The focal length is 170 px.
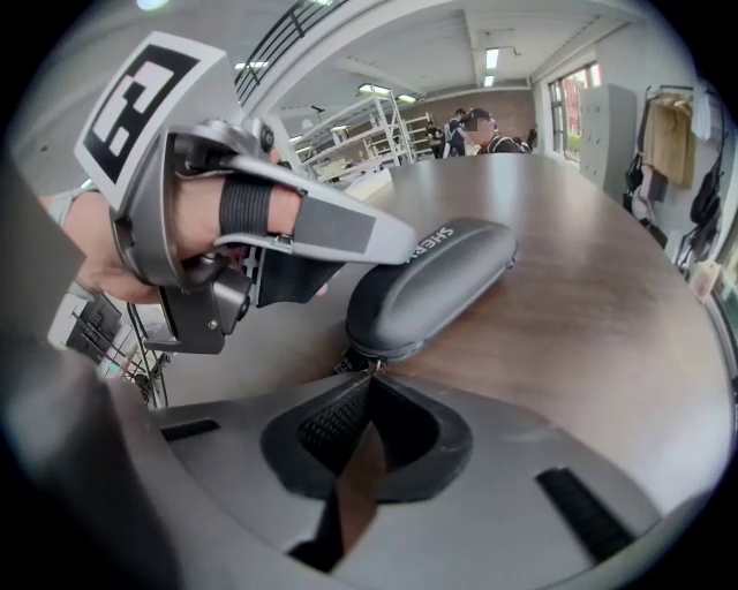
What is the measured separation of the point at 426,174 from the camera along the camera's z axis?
49.6 cm

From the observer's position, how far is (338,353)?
0.150 meters

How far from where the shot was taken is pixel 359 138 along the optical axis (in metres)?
2.055

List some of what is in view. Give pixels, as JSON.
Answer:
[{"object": "glasses case", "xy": [437, 282]}]

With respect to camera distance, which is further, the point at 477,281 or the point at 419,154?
the point at 419,154

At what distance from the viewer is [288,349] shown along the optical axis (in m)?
0.170

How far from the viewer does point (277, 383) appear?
0.144 m

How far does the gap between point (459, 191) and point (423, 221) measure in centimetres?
15.0

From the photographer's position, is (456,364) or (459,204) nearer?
(456,364)

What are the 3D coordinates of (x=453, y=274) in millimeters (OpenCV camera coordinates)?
(60, -10, 120)

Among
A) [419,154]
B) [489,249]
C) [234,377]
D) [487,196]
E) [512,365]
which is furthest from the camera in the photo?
[419,154]

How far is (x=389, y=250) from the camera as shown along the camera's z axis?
10.8 centimetres

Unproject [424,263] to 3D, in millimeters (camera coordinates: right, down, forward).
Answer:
(39, -18, 123)

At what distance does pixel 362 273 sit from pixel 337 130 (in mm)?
3130

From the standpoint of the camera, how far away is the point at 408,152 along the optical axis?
90.69 inches

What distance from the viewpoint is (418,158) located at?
20.146ft

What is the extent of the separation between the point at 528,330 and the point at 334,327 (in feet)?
0.565

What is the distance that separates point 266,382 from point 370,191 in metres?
0.527
